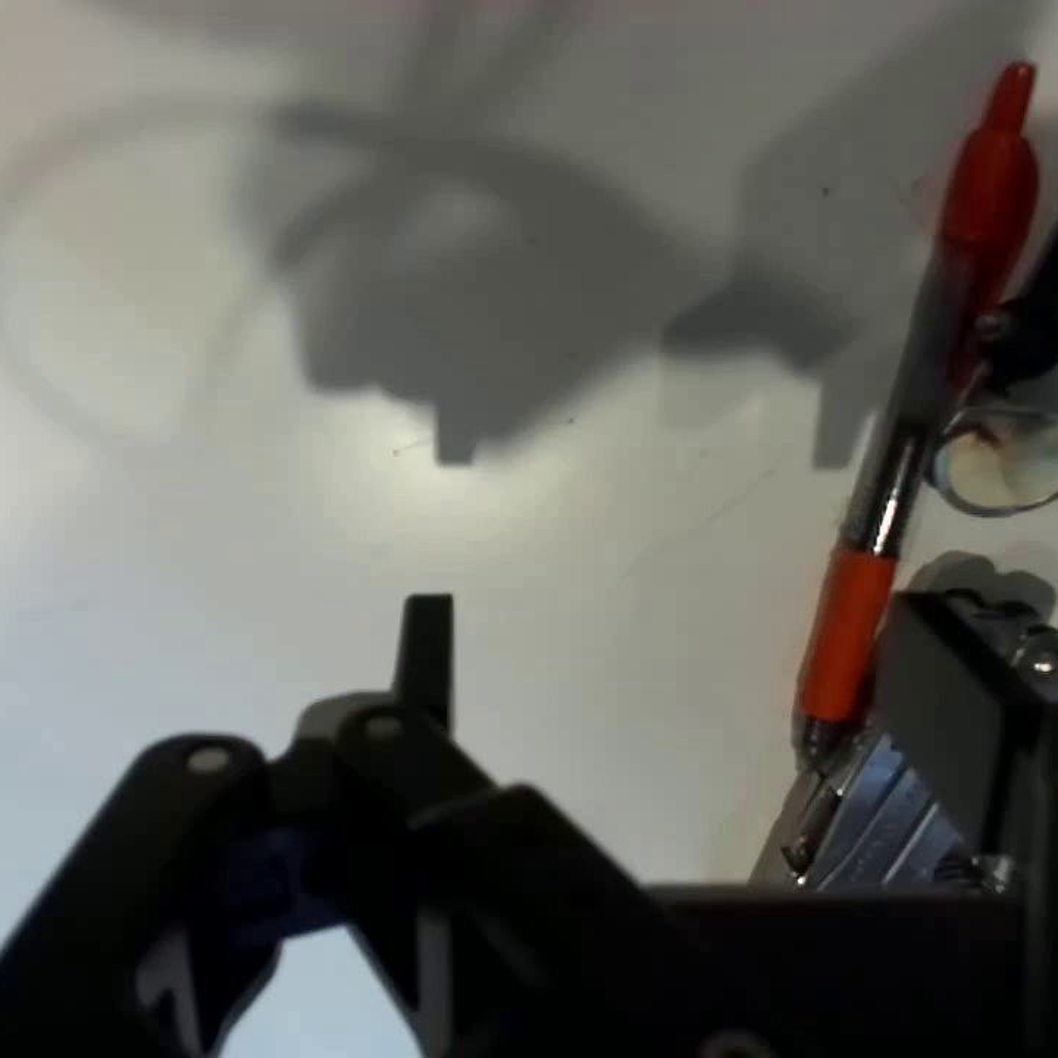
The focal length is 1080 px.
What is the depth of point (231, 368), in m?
0.208
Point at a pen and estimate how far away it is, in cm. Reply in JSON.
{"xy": [997, 166], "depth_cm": 18.7}
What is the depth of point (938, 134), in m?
0.190
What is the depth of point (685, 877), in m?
0.258
